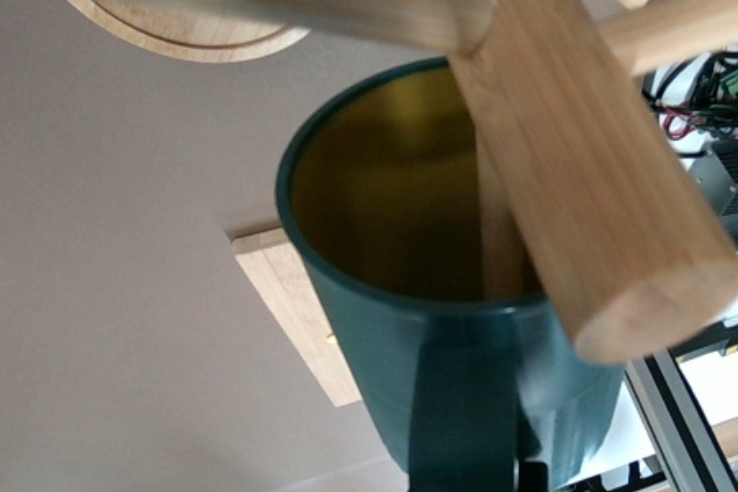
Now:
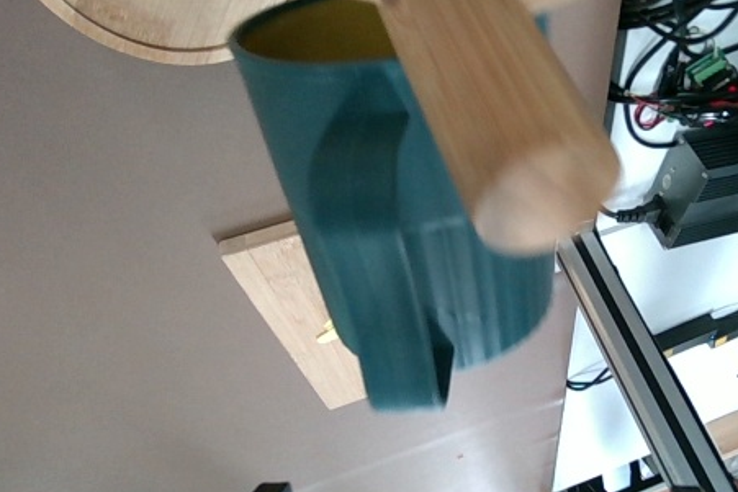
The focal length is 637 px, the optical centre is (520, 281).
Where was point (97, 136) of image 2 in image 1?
[112, 131]
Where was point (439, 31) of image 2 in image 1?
[532, 103]
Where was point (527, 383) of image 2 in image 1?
hidden
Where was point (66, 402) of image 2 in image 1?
[70, 393]
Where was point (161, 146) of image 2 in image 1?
[177, 143]
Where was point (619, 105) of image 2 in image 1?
hidden
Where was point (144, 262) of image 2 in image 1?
[156, 258]
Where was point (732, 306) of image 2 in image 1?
out of view
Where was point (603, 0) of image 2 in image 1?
hidden
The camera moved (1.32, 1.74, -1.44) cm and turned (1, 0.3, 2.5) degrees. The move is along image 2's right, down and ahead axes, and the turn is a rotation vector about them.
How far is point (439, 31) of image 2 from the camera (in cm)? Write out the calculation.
In image 1: (532, 103)
Lens distortion: small
With the camera's turn undone = (532, 103) rotated by (-1, -0.3, -2.5) degrees = (521, 115)
Disparity in y = 115 - 31 = 84 px
Pixels from centre = 115 - 281 = -166 px
Depth = (focal length · move down - pixels from centre · move ahead) / disparity = (637 · 1.74 - (-166) · (-1.44)) / 84 = (1108.38 - 239.04) / 84 = 869.34 / 84 = 10.3 cm
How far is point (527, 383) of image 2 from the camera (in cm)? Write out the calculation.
In image 1: hidden, so can't triangulate
Depth ≈ 96.8 cm
